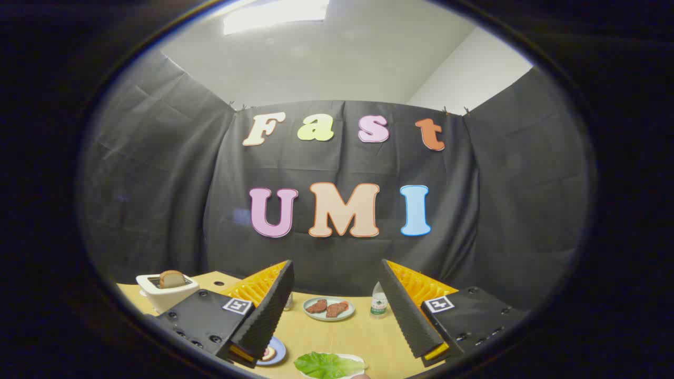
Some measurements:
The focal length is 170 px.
The surface at <214, 141> from the surface at <402, 128>, distance, in inches? 57.2 inches
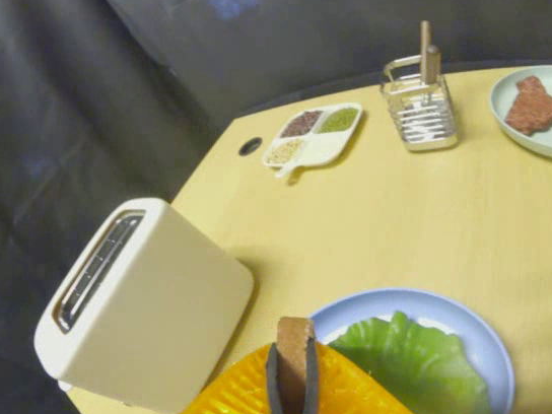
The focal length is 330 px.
The surface at <477, 358> from the surface at <544, 124>, distance, in inches? 12.5 inches
